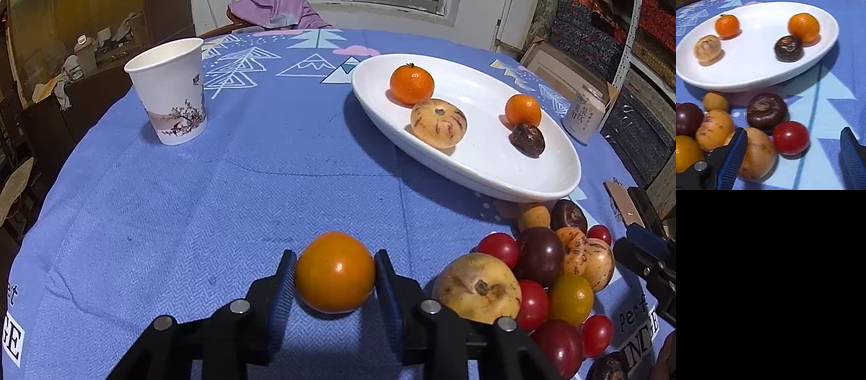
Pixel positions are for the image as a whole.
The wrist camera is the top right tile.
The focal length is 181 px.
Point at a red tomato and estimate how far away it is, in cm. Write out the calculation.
Pixel: (790, 137)
Opposite edges: (772, 138), (809, 138)
Size in the image = 809 - 772 = 37 px
Physical size ≈ 3.0 cm
Depth = focal length * physical size / size in the image = 181 * 3.0 / 37 = 14.7 cm
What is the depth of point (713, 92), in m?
0.180
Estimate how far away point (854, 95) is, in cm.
19.5
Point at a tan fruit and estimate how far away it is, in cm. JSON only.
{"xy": [758, 157], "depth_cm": 12.3}
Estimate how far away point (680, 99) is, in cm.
21.3
